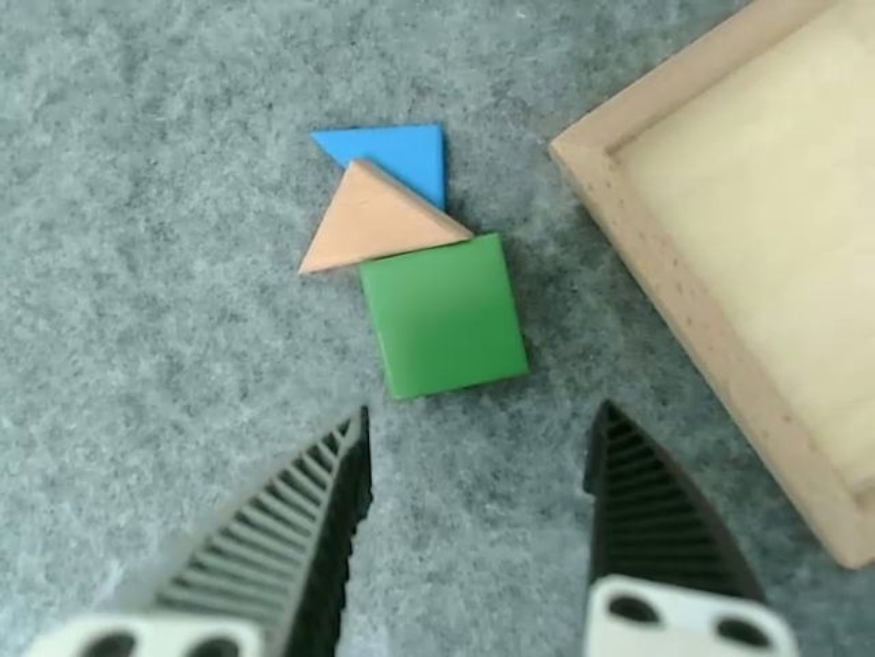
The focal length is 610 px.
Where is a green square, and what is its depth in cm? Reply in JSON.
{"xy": [439, 301], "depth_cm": 13.6}
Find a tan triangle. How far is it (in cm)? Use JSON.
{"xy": [375, 218], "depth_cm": 13.6}
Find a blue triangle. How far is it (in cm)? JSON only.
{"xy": [408, 151], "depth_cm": 14.3}
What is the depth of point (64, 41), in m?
0.164
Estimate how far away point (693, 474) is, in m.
0.140
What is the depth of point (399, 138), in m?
0.143
